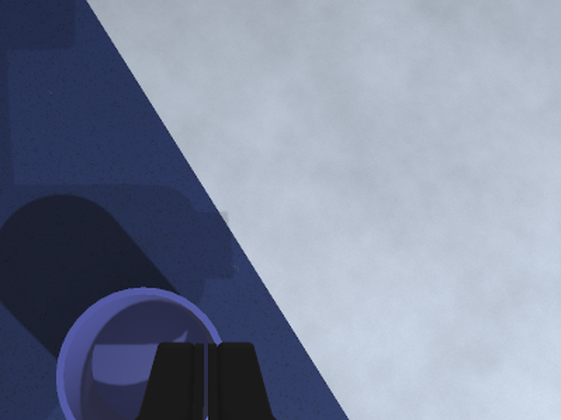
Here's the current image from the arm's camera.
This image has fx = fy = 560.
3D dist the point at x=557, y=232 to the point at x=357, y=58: 16.1 centimetres
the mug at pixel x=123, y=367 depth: 29.6 centimetres
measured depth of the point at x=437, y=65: 37.2 centimetres
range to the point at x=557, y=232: 36.2 centimetres
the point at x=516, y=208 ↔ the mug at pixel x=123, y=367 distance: 25.2 centimetres
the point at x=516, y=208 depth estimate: 36.0 centimetres
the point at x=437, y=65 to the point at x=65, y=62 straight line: 23.2 centimetres
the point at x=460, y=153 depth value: 36.2 centimetres
